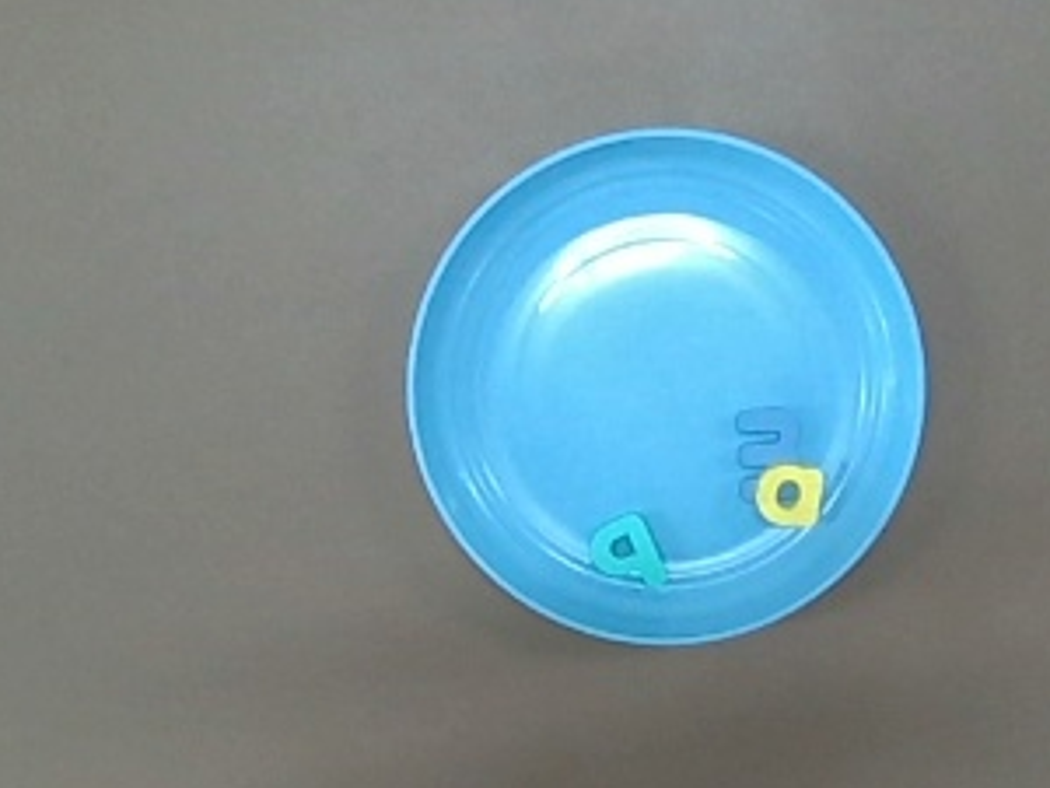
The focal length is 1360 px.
- Give me the width of the blue plate @ (670,341), please.
a. 6.3 cm
b. 34.8 cm
c. 19.7 cm
d. 11.1 cm
- c.
